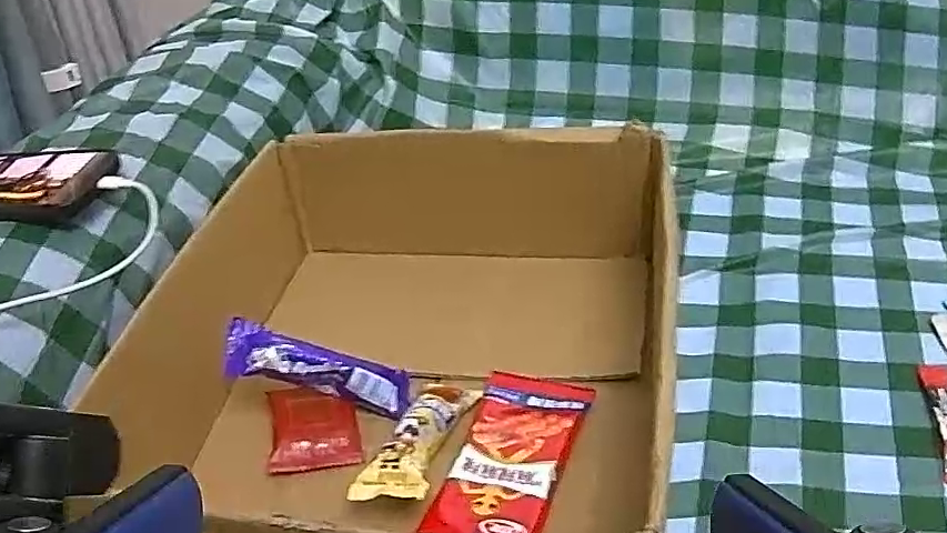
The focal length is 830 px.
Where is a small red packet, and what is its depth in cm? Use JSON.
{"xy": [308, 429], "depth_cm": 46.8}
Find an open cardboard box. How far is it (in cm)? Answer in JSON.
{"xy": [661, 318], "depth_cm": 38.0}
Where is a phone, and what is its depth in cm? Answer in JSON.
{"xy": [17, 184], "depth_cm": 49.7}
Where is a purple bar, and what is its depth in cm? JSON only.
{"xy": [316, 373], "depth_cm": 47.4}
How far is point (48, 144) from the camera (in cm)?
56.4
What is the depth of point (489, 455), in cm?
43.4
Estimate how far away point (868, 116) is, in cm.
69.6
